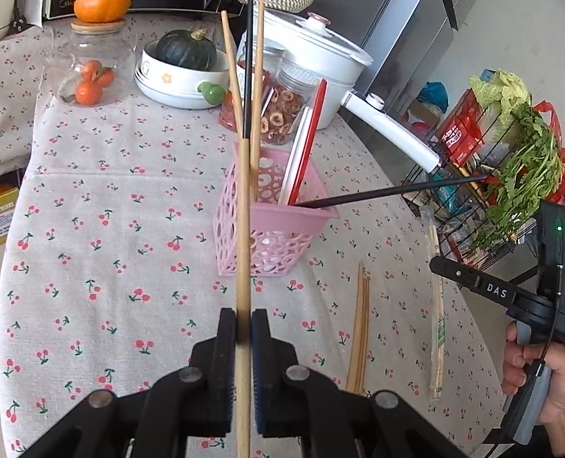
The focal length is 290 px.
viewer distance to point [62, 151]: 0.26 m.
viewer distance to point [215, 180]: 0.34 m.
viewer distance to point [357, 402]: 0.07 m.
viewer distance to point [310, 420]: 0.06 m.
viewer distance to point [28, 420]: 0.11 m.
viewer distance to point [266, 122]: 0.42 m.
